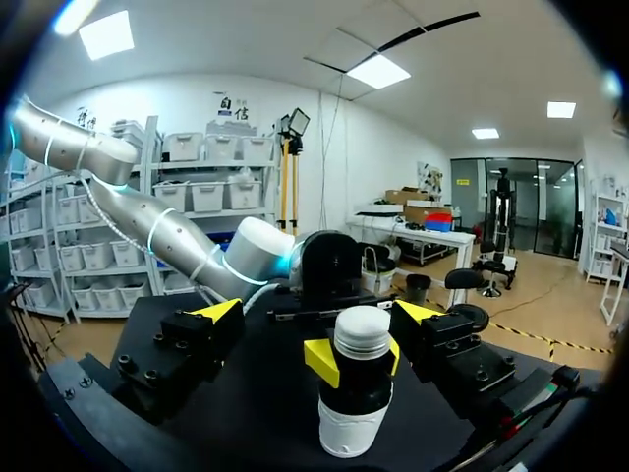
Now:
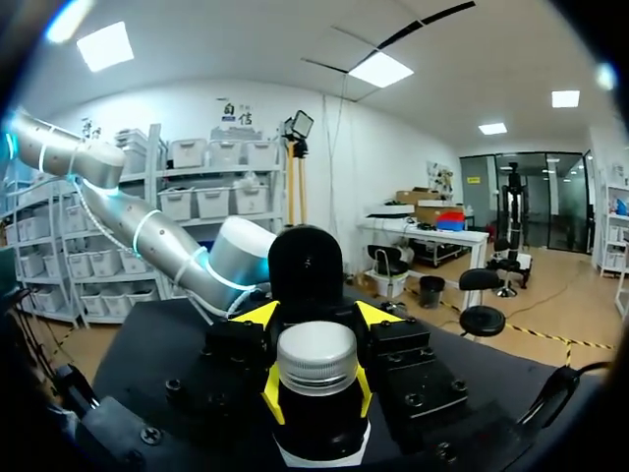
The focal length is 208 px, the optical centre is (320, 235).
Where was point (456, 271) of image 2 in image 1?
[442, 271]
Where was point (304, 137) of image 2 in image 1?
[299, 134]
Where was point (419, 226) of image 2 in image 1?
[407, 226]
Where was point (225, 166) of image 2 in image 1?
[220, 161]
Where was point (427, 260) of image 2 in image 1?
[413, 258]
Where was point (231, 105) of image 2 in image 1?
[228, 99]
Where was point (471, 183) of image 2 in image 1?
[460, 184]
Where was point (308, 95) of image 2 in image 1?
[305, 93]
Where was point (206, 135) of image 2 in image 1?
[203, 128]
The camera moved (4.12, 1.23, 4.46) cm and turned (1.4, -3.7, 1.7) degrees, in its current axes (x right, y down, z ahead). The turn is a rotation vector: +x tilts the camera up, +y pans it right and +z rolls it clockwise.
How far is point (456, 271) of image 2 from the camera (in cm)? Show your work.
Same point in image 1: (442, 271)
Lens distortion: too large to triangulate
Depth ≈ 243.2 cm
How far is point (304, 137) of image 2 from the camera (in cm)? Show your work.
Same point in image 1: (299, 134)
Lens distortion: too large to triangulate
Depth ≈ 165.8 cm
